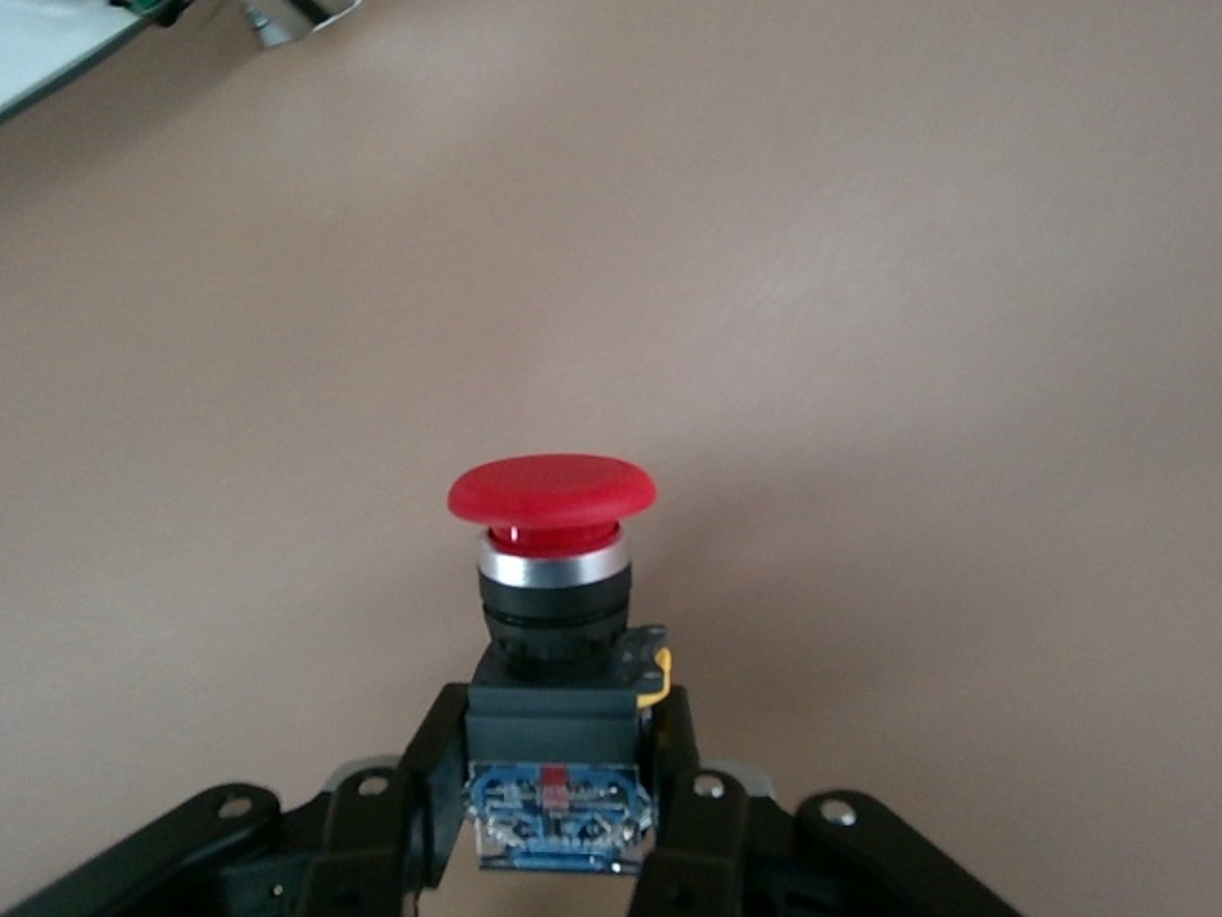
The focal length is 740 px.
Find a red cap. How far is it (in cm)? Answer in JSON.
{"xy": [541, 505], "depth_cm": 13.1}
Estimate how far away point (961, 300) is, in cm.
32.0
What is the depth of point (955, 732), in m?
0.333
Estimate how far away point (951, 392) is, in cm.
32.3
